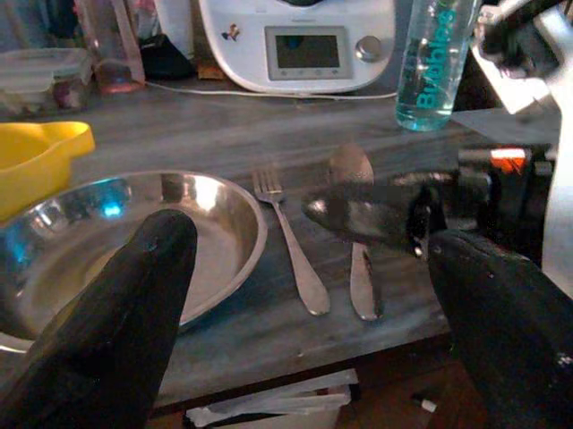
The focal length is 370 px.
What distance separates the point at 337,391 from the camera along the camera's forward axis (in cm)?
64.6

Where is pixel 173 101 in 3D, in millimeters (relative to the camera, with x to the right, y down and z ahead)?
(-171, -159, 524)

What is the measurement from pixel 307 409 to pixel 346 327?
531mm

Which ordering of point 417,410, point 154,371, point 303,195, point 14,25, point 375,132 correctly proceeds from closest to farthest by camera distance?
point 154,371
point 303,195
point 375,132
point 14,25
point 417,410

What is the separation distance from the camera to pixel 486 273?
7.5cm

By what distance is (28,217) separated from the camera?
22.1cm

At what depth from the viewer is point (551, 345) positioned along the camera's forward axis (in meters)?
0.058

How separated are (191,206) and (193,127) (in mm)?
210

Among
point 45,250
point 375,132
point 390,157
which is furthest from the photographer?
point 375,132

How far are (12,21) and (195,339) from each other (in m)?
0.677

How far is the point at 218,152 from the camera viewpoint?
0.379 meters

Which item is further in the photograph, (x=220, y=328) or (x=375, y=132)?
(x=375, y=132)

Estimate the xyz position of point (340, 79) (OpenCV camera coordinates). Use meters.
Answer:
(0.071, -0.189, 0.519)

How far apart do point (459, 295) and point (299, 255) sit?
0.518 ft

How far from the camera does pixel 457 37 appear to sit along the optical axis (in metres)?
0.384

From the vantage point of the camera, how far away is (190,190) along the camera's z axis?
263 mm

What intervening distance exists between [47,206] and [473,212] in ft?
0.807

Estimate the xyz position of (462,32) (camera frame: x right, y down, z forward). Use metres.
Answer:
(0.181, -0.189, 0.383)

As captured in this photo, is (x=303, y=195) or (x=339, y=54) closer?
(x=303, y=195)

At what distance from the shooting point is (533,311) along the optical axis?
63 mm

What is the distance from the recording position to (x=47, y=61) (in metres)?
0.467

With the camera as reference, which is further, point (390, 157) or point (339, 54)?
point (339, 54)

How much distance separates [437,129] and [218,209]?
0.315 meters
